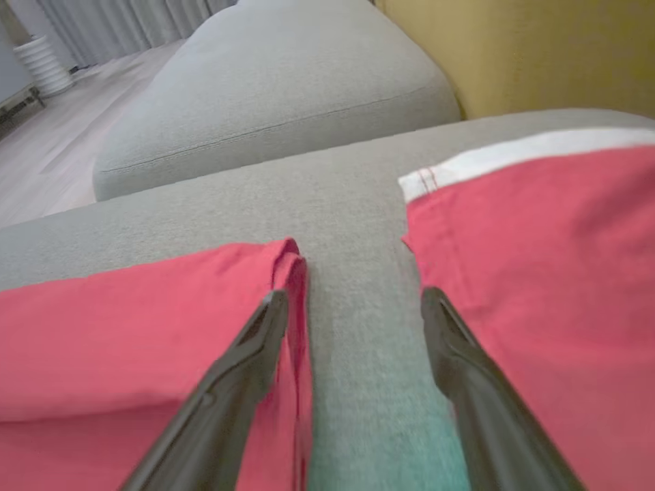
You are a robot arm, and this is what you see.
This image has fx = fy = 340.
Give me the range from the camera to the red garment at (596,273).
(1) 11 centimetres (2) 48 centimetres (3) 22 centimetres (4) 5 centimetres
Answer: (1)
Could you tell me how far apart the red garment at (596,273) and the spot at (114,293) really are?
(1) 13 centimetres (2) 22 centimetres
Answer: (2)
What's the camera's distance to the spot at (636,324)?
(1) 5 centimetres (2) 9 centimetres
Answer: (2)
The spot at (114,293) — depth?
(1) 18 centimetres (2) 11 centimetres
Answer: (1)
Which sits further from the lens, the spot at (263,205) or the spot at (336,437)?
(1) the spot at (336,437) (2) the spot at (263,205)
Answer: (2)
Which is closer to the camera if you compare the spot at (8,207) and the spot at (382,360)?
(1) the spot at (8,207) (2) the spot at (382,360)
Answer: (2)
What distance separates the spot at (263,205) from the spot at (8,207)?
(1) 166 centimetres (2) 79 centimetres
Answer: (1)
